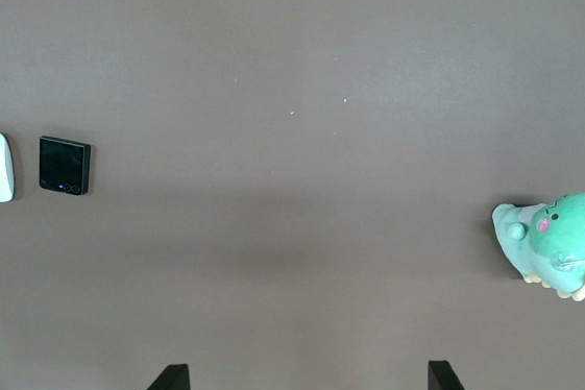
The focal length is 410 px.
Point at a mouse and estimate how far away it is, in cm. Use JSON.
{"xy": [5, 168], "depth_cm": 63.7}
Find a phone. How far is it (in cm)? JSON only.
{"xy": [66, 165], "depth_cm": 63.6}
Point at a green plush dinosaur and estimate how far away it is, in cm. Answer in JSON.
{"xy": [563, 242], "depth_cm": 47.8}
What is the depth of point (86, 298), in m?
0.71
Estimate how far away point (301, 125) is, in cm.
62.5
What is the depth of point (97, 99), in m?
0.63
